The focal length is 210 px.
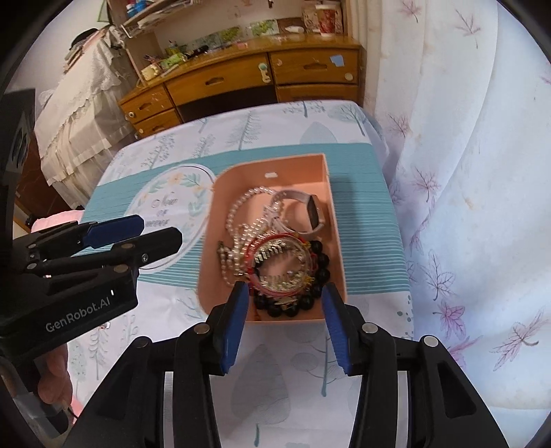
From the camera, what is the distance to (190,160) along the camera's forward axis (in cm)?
34.6

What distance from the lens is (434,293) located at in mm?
313

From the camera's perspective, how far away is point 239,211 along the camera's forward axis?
0.868ft

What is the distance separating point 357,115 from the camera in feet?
1.124

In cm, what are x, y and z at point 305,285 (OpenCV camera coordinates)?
(1.9, 4.6, 19.2)

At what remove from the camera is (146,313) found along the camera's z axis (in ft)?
0.717

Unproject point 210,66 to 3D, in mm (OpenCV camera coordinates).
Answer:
(-304, -696, 614)

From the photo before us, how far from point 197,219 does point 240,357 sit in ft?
0.617

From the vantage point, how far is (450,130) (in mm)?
244

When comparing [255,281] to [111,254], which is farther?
[255,281]

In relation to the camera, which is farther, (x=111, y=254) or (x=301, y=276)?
(x=301, y=276)

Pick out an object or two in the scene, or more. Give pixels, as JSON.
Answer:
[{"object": "pearl strand", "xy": [230, 216]}]

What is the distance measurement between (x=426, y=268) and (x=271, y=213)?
1.009 ft

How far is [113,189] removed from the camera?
36.9 centimetres

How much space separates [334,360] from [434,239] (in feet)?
0.838

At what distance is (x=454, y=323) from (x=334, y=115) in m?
0.461

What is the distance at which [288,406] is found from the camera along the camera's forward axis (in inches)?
6.06

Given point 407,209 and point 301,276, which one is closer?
point 301,276
